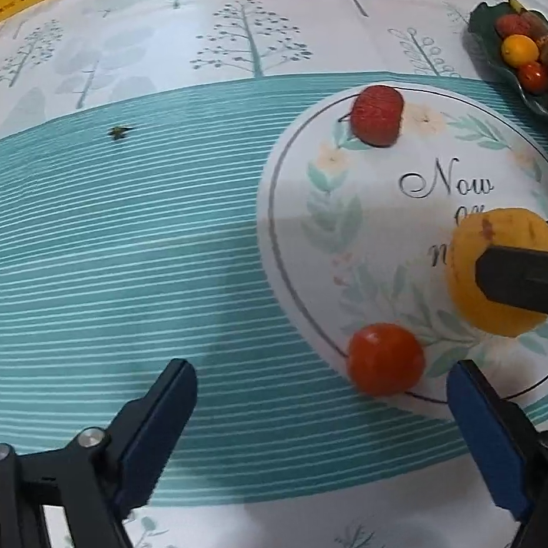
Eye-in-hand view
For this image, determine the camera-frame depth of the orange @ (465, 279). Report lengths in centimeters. Approximately 12.3 centimeters.
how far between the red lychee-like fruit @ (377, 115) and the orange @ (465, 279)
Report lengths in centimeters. I get 9.6 centimeters.
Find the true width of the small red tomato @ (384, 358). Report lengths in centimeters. Close to 2.8 centimeters.
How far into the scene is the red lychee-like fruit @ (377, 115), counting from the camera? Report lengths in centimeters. The depth is 16.9 centimeters.
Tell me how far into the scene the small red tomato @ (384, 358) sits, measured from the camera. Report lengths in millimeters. I'd estimate 122 millimeters.
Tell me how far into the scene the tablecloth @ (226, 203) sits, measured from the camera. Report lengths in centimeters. Approximately 16.8 centimeters.
